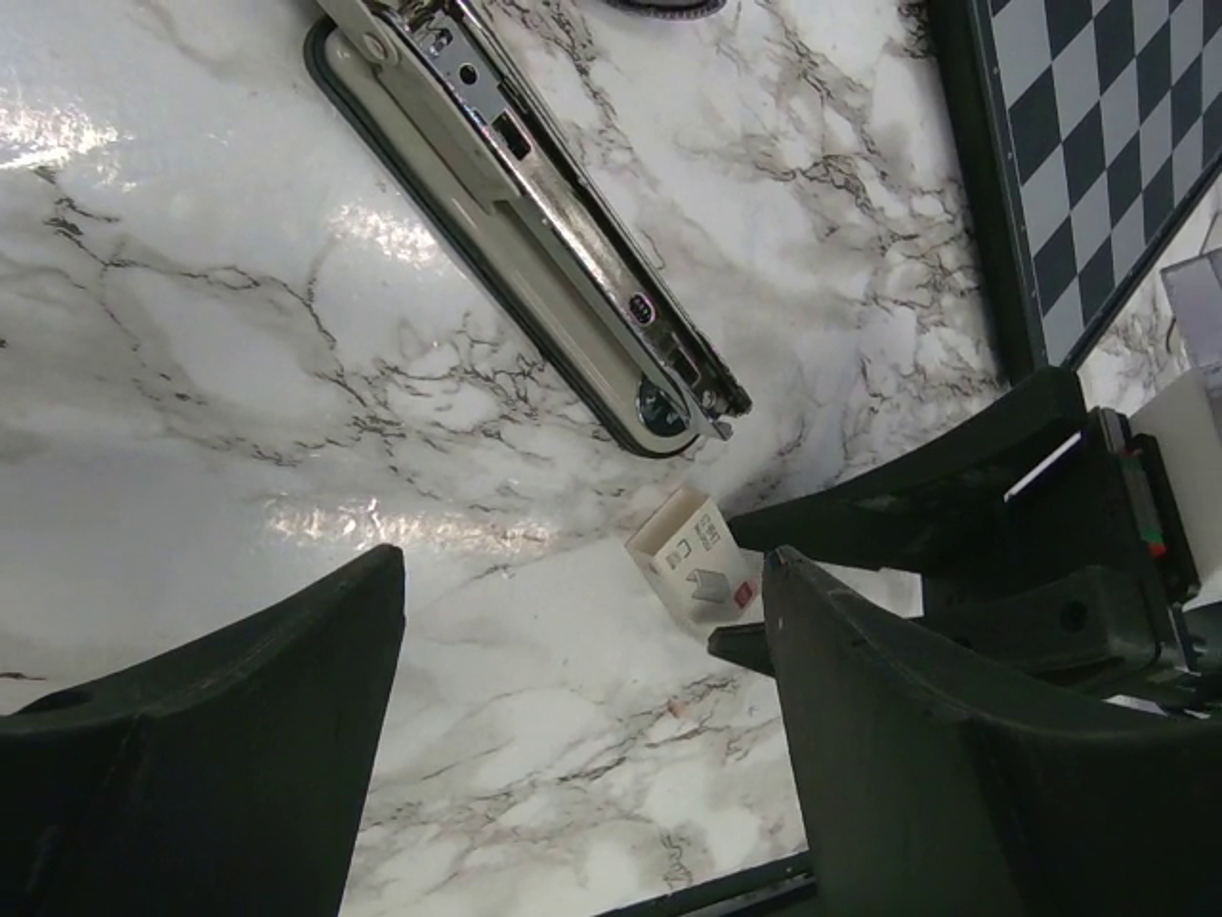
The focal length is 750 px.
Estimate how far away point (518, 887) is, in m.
0.272
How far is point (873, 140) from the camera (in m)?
0.285
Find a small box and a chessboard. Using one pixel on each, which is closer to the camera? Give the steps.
Small box: at (684, 553), depth ≈ 26.1 cm
Chessboard: at (1083, 104), depth ≈ 33.0 cm
Depths: 26.1 < 33.0
Answer: small box
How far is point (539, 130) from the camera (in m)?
0.176
